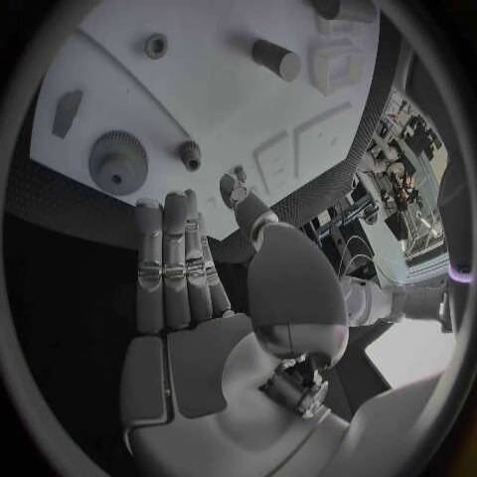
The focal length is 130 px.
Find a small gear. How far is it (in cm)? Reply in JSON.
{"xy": [189, 152], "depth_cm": 11.8}
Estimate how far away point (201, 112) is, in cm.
9.3
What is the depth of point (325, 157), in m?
0.22
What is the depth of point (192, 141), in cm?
12.0
